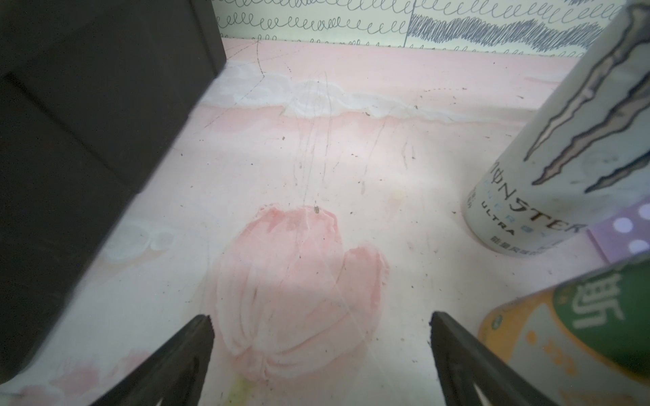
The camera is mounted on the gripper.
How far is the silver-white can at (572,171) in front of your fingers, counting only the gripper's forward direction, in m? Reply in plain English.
Depth-wise, along the approach, the silver-white can at (572,171) lies in front of the fingers by 0.035 metres.
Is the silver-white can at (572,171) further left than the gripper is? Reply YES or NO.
NO
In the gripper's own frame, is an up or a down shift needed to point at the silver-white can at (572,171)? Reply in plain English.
In the end effector's frame, pointing straight at the silver-white can at (572,171) requires the gripper to move up.
